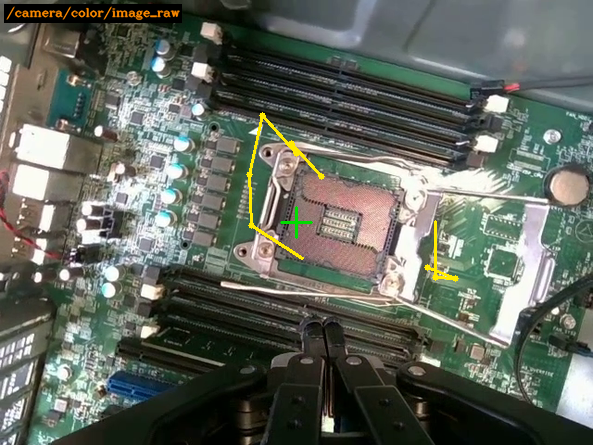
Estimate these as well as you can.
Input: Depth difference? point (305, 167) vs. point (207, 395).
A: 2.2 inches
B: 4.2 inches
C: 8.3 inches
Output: B: 4.2 inches
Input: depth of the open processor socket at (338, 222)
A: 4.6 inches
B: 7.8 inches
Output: B: 7.8 inches
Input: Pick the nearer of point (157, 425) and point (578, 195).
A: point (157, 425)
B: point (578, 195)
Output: A: point (157, 425)
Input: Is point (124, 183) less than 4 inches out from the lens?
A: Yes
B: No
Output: B: No
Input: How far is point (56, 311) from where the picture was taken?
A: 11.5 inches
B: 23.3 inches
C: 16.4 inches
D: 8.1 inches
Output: D: 8.1 inches
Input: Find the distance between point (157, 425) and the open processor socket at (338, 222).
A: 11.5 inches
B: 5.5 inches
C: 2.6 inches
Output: B: 5.5 inches
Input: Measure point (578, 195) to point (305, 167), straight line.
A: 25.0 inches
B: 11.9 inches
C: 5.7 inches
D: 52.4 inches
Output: C: 5.7 inches
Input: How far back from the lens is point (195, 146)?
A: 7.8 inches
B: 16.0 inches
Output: A: 7.8 inches
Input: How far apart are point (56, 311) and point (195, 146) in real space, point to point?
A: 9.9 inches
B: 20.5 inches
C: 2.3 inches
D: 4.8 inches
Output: D: 4.8 inches
